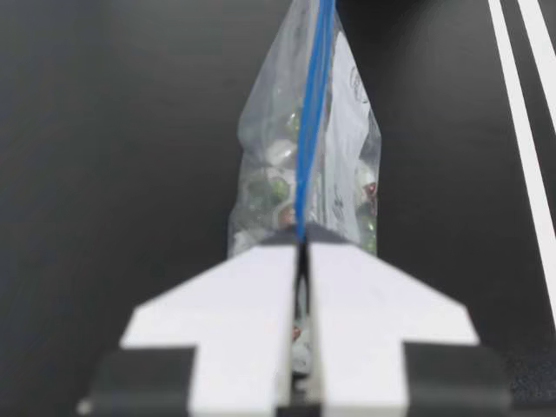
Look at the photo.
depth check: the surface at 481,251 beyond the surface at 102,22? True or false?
false

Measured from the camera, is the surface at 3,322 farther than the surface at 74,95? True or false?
false

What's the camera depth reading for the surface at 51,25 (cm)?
The camera is 44.7 centimetres from the surface at 51,25.

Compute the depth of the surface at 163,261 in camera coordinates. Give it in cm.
About 30.8 centimetres from the camera.

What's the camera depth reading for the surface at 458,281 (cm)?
31.0 centimetres or so.

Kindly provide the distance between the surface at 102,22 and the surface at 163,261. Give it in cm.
It's about 24.9 centimetres.

